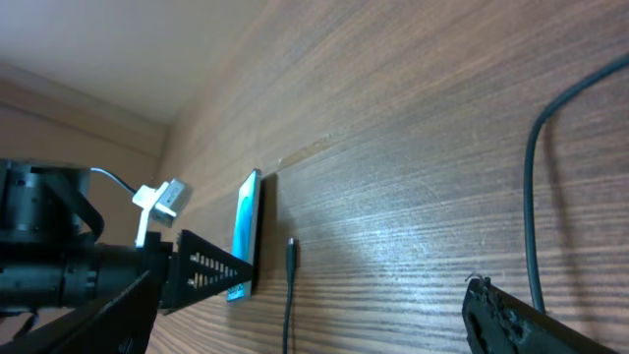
depth of the spot at (229,20)
A. 25.3 in
B. 12.8 in
A.

depth of the spot at (412,196)
A. 15.6 in
B. 8.6 in
B.

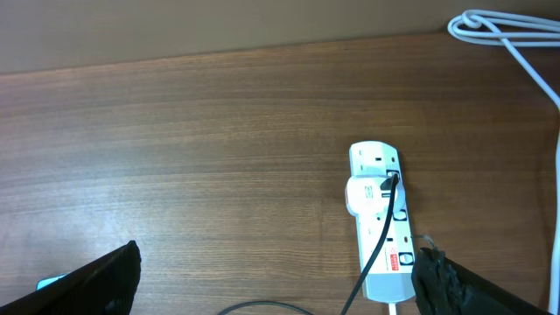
depth of the spot at (319,32)
A. 38.0 in
B. 19.3 in
B.

depth of the spot at (190,38)
A. 2.7 in
B. 19.3 in
C. 10.0 in
D. 5.2 in
B.

